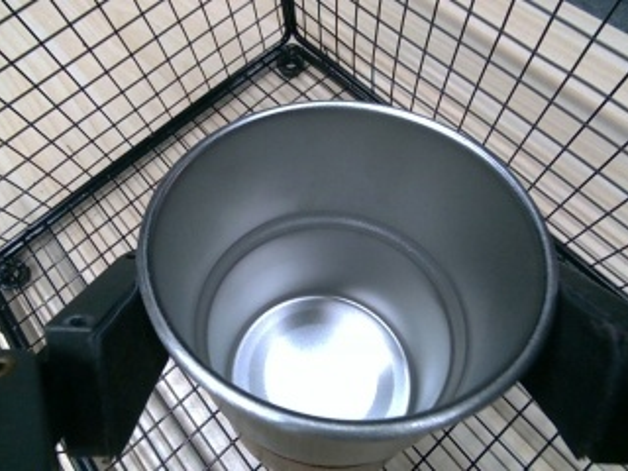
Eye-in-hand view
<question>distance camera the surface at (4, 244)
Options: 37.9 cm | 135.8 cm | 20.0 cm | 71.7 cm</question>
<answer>20.0 cm</answer>
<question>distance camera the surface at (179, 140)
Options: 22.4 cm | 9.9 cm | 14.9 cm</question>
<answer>22.4 cm</answer>
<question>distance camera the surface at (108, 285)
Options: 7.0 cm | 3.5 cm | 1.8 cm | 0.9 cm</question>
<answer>7.0 cm</answer>
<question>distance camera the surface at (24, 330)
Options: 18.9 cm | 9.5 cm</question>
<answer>18.9 cm</answer>
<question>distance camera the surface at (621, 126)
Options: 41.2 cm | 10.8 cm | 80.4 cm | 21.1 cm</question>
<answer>21.1 cm</answer>
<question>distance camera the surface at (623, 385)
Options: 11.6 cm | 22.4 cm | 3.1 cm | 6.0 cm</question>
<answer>6.0 cm</answer>
